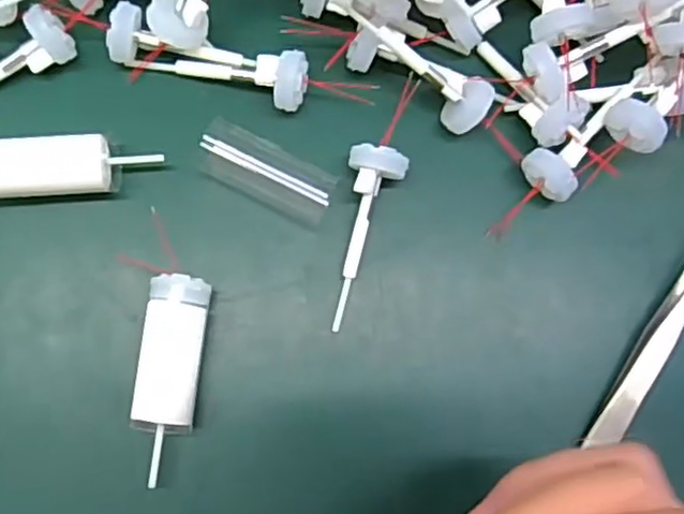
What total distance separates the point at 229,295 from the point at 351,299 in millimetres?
44

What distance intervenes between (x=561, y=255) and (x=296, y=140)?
0.11 m

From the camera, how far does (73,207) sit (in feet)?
0.84

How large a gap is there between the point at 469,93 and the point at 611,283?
8.8cm

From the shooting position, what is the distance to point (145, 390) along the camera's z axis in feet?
0.77

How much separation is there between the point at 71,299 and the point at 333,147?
110mm

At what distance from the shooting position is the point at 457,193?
26.9 centimetres

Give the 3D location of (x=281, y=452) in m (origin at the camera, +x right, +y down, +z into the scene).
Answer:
(-0.021, 0.069, 0.250)

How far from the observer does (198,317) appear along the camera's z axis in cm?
24.2

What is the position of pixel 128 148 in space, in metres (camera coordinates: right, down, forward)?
(-0.080, -0.040, 0.264)

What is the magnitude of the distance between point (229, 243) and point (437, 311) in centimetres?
8.0

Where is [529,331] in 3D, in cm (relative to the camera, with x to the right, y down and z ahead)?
(6.8, 2.7, 26.1)

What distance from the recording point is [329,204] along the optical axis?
262 millimetres

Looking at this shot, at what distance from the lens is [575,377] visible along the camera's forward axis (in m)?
0.26

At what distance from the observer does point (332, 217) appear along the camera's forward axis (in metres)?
0.26

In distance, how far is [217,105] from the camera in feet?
0.88

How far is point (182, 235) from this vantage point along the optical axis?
0.26 metres

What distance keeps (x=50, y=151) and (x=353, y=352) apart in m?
0.13
